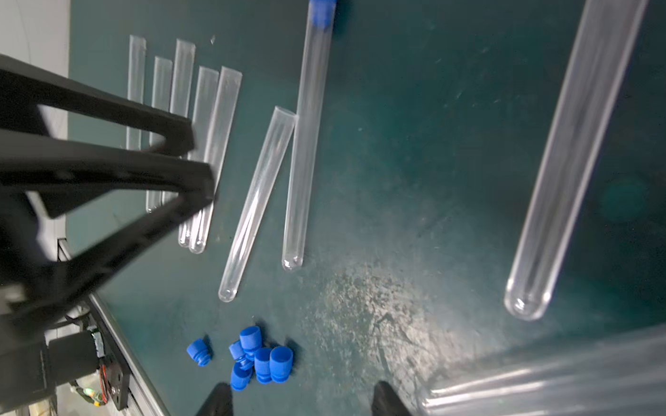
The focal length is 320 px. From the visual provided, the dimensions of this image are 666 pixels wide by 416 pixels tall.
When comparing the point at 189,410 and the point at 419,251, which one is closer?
the point at 419,251

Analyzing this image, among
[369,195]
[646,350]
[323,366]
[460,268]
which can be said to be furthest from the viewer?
[323,366]

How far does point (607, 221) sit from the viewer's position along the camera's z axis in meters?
0.128

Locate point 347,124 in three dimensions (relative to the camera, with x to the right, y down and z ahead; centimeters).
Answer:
(0.8, -4.5, 19.2)

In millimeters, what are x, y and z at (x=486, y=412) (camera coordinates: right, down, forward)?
(68, 86, 150)

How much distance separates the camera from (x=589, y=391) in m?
0.130

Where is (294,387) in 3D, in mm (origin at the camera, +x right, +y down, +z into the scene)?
(-28, 118, 219)

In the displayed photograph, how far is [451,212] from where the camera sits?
6.24 inches

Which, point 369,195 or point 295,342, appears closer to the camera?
point 369,195

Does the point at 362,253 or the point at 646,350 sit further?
the point at 362,253

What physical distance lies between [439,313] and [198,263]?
220 millimetres

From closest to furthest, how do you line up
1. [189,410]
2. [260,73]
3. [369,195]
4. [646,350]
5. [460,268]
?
[646,350] → [460,268] → [369,195] → [260,73] → [189,410]

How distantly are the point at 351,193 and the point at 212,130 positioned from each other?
15.1 centimetres

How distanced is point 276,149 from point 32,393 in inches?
18.22

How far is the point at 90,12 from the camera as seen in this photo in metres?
0.465

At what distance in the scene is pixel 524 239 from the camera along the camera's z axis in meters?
0.142

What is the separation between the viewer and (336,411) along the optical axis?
198mm

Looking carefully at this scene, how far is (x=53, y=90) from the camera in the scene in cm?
10.5

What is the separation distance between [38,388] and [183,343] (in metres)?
0.258

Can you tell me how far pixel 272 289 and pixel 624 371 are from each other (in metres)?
0.181

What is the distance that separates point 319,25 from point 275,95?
51 millimetres

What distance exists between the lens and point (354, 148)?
189 mm

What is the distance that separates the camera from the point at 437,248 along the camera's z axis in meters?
0.162
